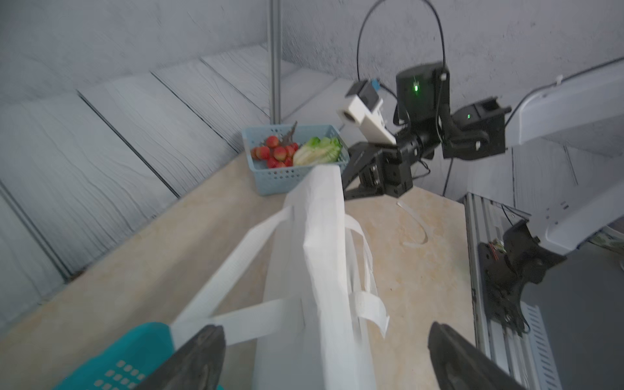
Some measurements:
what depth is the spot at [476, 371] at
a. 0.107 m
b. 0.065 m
b.
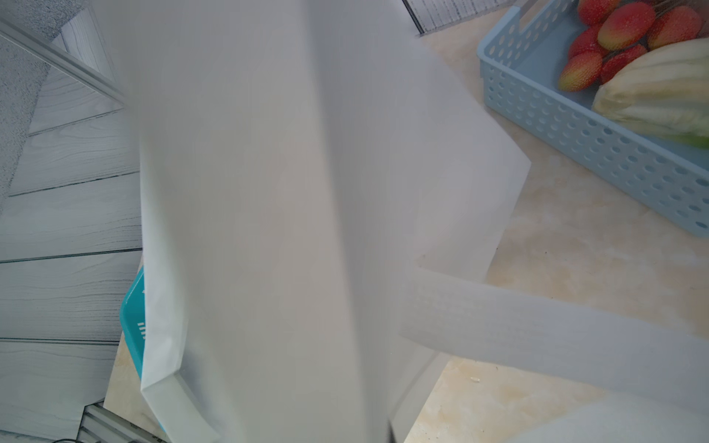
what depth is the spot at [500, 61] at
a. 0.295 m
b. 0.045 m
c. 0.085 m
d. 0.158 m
a.
